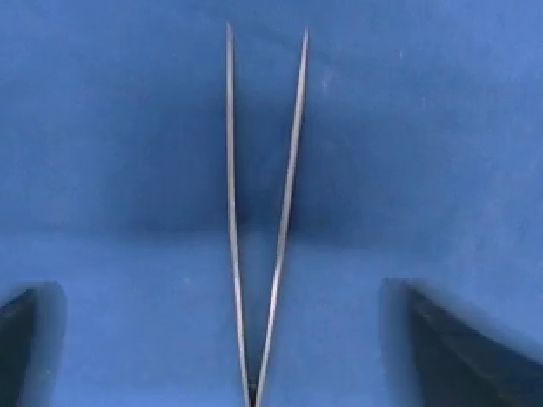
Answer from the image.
Taking depth into account, the cloth @ (529, 16) and the tweezers @ (281, 247) are 8.3 cm apart.
A straight line from the spot at pixel (187, 2) to the spot at pixel (404, 164) would be 6.6 cm long.
The distance separating the spot at pixel (72, 117) and the spot at pixel (199, 240) is roughly 4.6 cm.
The 3D distance between the spot at pixel (124, 9) and the spot at pixel (18, 79) comes to 3.3 cm.
